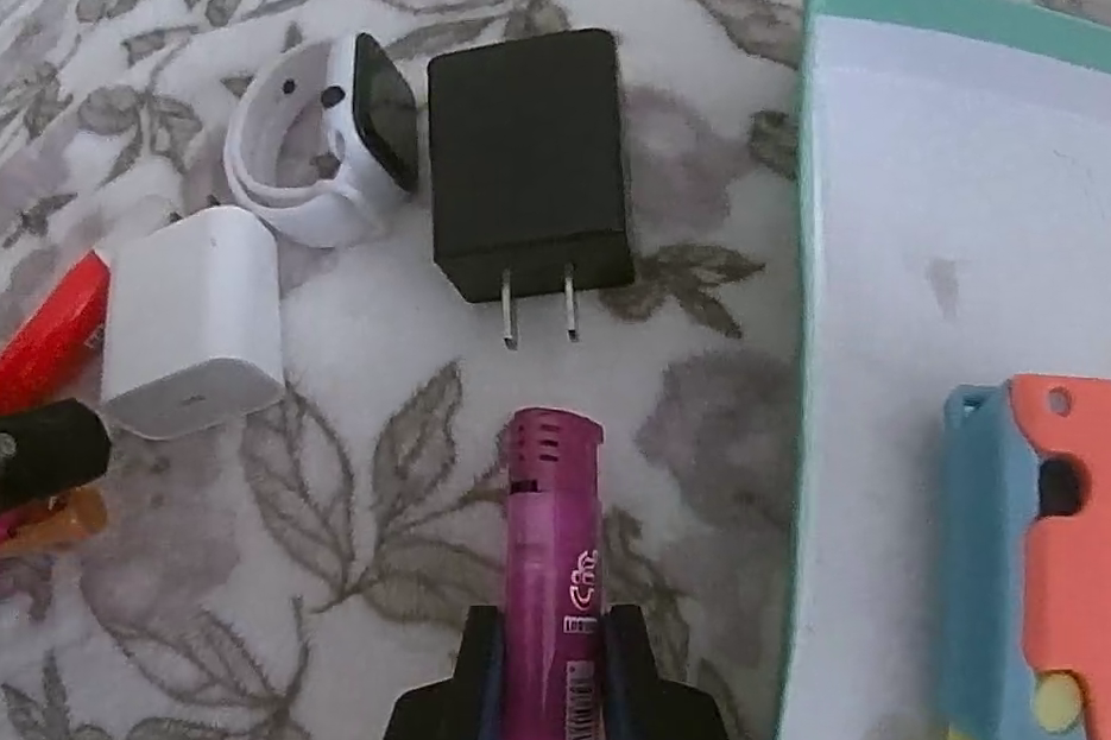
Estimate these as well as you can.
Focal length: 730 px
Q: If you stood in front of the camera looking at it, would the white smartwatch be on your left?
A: no
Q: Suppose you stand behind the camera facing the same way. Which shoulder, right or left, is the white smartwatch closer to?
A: left
